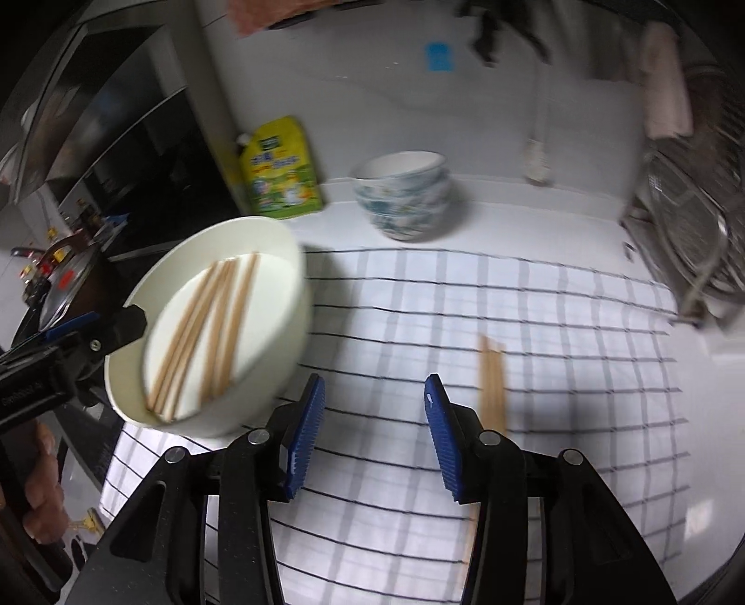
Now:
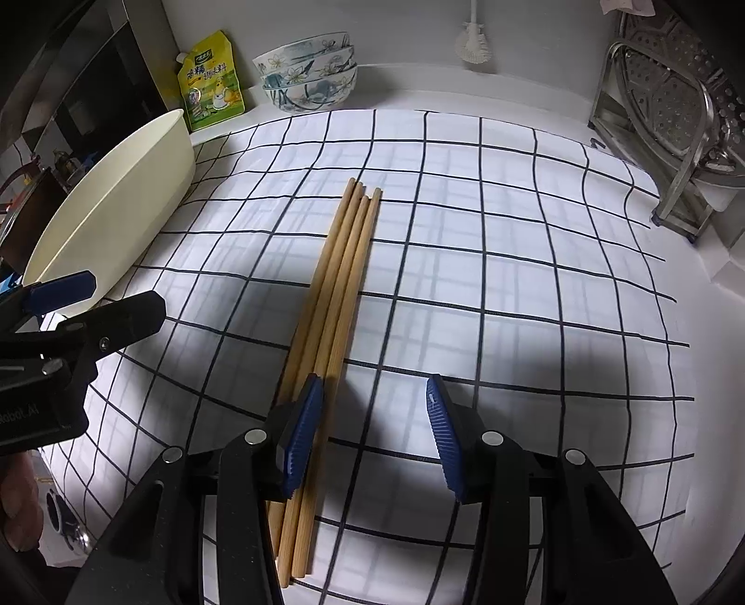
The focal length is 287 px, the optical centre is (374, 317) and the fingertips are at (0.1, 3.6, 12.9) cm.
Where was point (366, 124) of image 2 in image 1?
[473, 266]
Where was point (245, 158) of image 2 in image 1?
[364, 289]
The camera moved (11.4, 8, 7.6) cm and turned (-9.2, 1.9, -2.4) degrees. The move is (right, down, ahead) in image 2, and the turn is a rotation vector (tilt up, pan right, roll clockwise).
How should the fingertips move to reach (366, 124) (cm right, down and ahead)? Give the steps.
Match in image 1: (473, 266)
Lens distortion: too large to triangulate
Depth by eye ≈ 21.7 cm
Right of the camera ≈ -0.7 cm
Down from the camera ≈ -17.6 cm
Offset = (right, down, depth) - fingertips = (-0.7, -17.6, 21.7) - (0.1, 3.6, 12.9) = (-0.8, -21.2, 8.8) cm
Would the fingertips close on that exact spot? no
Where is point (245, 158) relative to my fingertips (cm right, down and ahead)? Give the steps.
Match in image 1: (364, 289)
Lens distortion: too large to triangulate
Depth by eye ≈ 24.1 cm
Right of the camera ≈ -13.3 cm
Down from the camera ≈ -16.4 cm
Offset = (right, down, depth) - fingertips = (-13.3, -16.4, 24.1) - (0.1, 3.6, 12.9) = (-13.4, -20.0, 11.2) cm
Would the fingertips close on that exact spot? no
